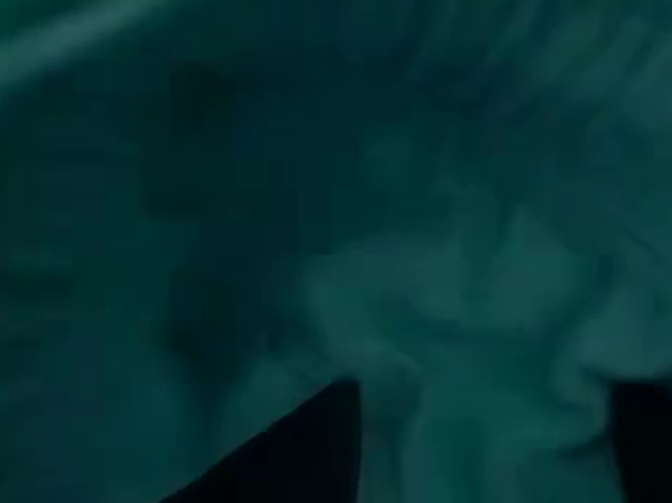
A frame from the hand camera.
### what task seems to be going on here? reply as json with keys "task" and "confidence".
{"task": "handling or reaching for a piece of fabric", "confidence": "low"}

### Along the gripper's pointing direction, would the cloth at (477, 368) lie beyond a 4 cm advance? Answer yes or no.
No

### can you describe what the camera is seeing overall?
it's a very dark, blurry close-up of what looks like teal fabric with soft folds and wrinkles, filling nearly the whole view. two black shapes, probably the gripper's fingers, poke in along the bottom edge.

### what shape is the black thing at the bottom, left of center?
it's roughly a triangle or wedge, with a slanted edge rising to a blunt tip.

